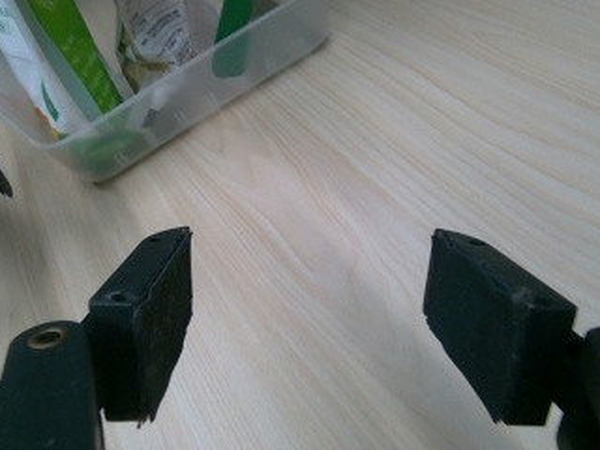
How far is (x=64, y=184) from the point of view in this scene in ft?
0.971

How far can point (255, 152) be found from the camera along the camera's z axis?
0.268 m

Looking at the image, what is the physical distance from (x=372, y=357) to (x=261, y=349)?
5.2cm

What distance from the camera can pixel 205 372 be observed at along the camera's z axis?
0.646 ft

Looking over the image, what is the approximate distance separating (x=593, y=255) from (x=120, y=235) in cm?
25.4

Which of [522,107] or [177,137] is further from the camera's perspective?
[177,137]

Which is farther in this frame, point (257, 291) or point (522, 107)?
point (522, 107)

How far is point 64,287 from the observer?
244 mm

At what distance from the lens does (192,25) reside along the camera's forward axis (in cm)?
28.8

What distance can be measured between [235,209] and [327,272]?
0.237ft

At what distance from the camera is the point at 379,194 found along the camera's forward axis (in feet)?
0.753

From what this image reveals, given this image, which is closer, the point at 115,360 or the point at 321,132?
the point at 115,360

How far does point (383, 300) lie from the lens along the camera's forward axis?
7.76 inches

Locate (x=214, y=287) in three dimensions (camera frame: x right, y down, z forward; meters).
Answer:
(-0.047, 0.034, 0.221)

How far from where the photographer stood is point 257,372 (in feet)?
0.629

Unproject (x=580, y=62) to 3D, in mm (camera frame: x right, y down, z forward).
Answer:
(162, -94, 247)

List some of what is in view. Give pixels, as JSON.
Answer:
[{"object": "clear plastic tub", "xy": [182, 98]}]

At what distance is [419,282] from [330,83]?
0.519 feet
